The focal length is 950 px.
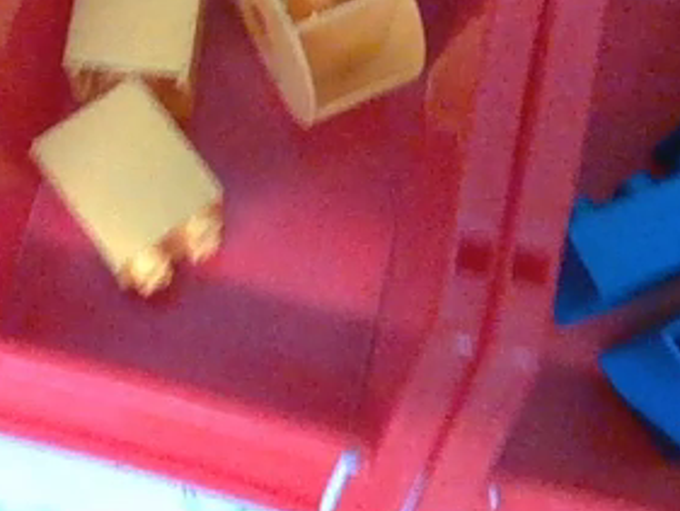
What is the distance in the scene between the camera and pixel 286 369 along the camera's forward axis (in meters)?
0.250

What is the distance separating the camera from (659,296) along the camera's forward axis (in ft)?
0.867

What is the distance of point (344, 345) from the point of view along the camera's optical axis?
0.831 ft

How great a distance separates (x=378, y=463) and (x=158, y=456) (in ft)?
0.164

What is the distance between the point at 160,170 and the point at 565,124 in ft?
0.302

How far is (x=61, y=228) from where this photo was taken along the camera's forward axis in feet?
0.824

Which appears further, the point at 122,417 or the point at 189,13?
the point at 189,13

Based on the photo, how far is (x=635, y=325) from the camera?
0.860 feet

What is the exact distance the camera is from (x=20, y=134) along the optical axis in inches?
8.83

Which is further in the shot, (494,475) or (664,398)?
(664,398)

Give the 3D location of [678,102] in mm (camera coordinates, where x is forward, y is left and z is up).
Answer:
(279, -92, 42)

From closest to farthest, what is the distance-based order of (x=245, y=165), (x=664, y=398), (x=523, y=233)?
(x=523, y=233) < (x=664, y=398) < (x=245, y=165)

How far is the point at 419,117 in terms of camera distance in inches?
10.36

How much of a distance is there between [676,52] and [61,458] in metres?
0.203

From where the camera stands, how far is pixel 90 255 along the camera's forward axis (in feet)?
0.822

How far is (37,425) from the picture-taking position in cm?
20.9

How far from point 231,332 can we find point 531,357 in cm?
9.5

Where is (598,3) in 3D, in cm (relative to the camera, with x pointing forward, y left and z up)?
(19.8, -5.0, 5.0)

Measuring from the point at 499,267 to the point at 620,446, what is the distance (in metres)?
0.094

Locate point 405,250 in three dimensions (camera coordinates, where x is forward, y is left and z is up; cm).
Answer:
(24.3, -1.5, 0.1)

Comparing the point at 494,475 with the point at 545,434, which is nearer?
the point at 494,475

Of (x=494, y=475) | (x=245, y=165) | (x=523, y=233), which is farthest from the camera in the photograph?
(x=245, y=165)

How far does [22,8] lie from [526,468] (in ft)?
0.548
